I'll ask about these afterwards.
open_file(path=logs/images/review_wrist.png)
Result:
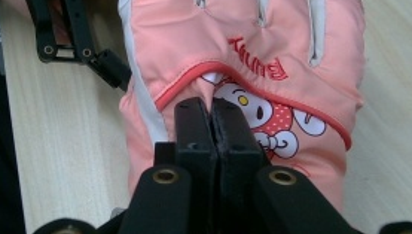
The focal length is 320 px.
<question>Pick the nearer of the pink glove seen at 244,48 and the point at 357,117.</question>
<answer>the pink glove seen at 244,48</answer>
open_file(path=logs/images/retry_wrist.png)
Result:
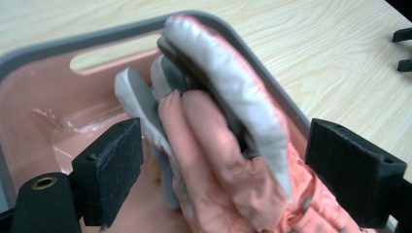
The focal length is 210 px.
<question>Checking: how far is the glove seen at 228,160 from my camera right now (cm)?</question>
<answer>11.2 centimeters</answer>
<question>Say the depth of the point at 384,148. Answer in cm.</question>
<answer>30.3 centimeters</answer>
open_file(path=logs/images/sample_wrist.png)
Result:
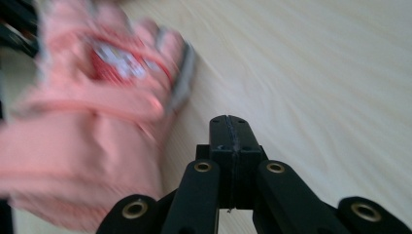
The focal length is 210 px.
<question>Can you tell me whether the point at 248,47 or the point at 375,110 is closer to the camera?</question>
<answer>the point at 375,110</answer>
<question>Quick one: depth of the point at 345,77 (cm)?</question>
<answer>21.0 centimeters</answer>
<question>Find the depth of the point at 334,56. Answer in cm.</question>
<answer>22.6 centimeters</answer>
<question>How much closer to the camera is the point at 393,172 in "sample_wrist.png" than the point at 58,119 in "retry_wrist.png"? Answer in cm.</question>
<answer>3.3 centimeters</answer>
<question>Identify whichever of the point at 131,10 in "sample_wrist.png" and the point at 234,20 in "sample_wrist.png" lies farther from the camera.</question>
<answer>the point at 131,10 in "sample_wrist.png"</answer>
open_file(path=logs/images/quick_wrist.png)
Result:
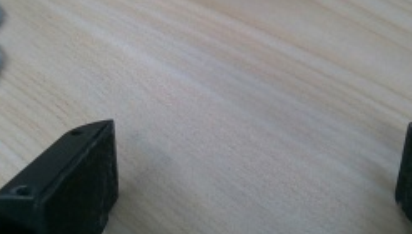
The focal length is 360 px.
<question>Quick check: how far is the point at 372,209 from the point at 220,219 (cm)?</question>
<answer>4.3 centimeters</answer>
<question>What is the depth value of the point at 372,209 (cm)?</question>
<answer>10.0 centimeters</answer>
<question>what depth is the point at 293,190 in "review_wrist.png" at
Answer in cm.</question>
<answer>6.8 centimeters</answer>
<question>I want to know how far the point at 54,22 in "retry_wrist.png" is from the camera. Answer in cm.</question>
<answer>25.9 centimeters</answer>
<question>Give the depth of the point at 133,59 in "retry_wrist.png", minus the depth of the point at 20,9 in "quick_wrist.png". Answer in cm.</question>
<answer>6.1 centimeters</answer>
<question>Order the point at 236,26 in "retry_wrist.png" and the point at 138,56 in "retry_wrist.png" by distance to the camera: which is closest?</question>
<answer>the point at 138,56 in "retry_wrist.png"</answer>
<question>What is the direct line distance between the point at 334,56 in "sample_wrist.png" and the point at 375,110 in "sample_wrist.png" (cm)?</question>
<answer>7.1 centimeters</answer>
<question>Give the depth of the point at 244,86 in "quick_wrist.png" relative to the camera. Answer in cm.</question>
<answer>12.1 centimeters</answer>
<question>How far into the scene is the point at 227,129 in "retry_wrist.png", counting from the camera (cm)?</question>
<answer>10.2 centimeters</answer>
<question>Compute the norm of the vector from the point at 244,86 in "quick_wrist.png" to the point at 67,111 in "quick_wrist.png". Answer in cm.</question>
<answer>5.8 centimeters</answer>
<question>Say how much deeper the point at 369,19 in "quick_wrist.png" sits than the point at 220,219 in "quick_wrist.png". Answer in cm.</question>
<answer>3.3 centimeters</answer>
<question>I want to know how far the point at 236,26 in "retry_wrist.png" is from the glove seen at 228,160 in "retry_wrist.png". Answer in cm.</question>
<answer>28.6 centimeters</answer>
